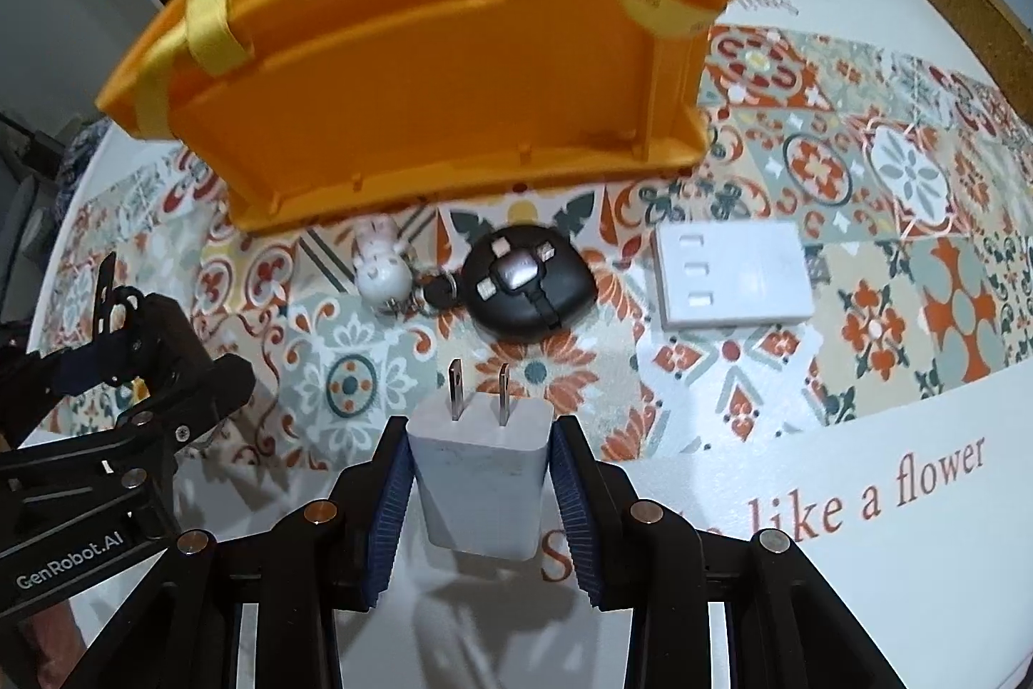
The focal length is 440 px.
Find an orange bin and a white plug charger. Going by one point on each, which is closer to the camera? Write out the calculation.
Orange bin: pixel (397, 73), depth ~ 15.8 cm
White plug charger: pixel (476, 450), depth ~ 10.1 cm
Depths: 10.1 < 15.8
Closer: white plug charger
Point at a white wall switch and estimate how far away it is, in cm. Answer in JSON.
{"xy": [738, 273], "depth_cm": 17.1}
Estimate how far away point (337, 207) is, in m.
0.234
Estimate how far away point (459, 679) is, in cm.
15.2
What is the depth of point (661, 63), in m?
0.148
